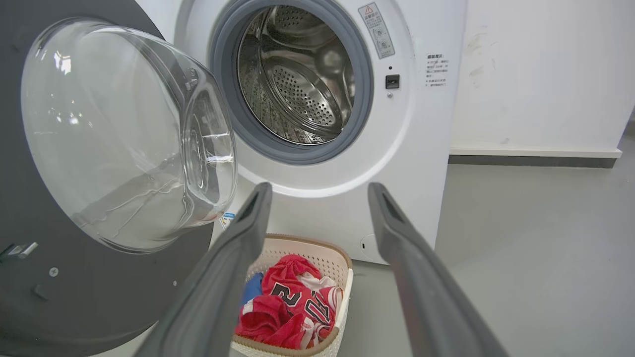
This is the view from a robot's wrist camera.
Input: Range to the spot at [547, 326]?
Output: 46.9 cm
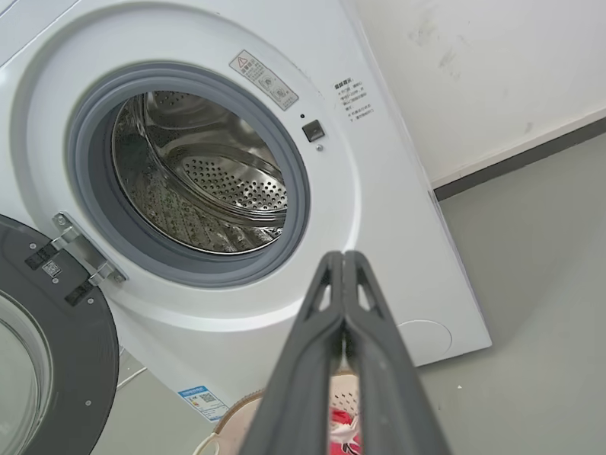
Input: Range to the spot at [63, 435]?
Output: 55.0 cm
